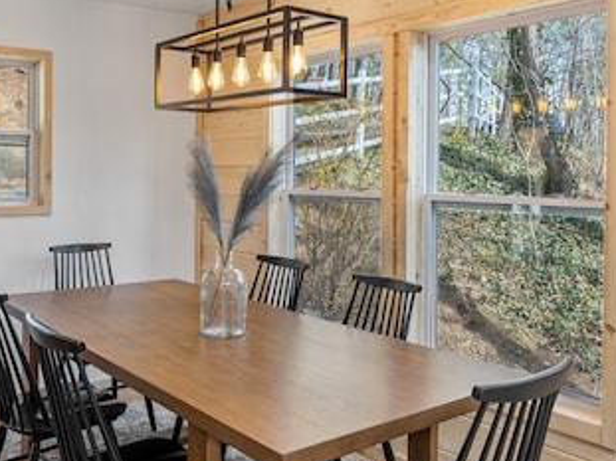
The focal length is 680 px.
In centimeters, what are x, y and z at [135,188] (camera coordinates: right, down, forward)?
(-113, -27, 431)

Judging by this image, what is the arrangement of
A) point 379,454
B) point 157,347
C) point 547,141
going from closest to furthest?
1. point 157,347
2. point 547,141
3. point 379,454

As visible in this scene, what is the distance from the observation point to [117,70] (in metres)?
4.17

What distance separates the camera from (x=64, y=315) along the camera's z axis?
8.59ft

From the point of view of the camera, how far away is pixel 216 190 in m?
2.43

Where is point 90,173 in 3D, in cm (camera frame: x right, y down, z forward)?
(-137, -36, 410)

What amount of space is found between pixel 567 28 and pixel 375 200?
121cm

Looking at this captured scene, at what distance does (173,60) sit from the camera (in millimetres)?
4411

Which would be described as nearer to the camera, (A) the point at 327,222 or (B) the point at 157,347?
(B) the point at 157,347

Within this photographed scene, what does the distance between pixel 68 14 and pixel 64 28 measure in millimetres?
92

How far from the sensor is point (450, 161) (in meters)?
3.20

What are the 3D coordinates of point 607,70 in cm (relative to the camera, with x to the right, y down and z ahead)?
(105, -58, 252)

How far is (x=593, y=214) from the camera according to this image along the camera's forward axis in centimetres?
266

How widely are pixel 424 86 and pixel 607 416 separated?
1564 millimetres

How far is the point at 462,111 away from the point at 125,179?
2.19 metres

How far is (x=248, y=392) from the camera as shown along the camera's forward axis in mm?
1804

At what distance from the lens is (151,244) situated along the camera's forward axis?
4409 millimetres

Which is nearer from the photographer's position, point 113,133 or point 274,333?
point 274,333

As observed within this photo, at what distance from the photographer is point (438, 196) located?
3.19 meters

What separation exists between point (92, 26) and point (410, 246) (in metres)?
2.40

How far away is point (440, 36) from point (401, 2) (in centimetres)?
24

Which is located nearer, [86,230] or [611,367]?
[611,367]

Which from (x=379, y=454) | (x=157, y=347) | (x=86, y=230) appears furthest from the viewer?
(x=86, y=230)
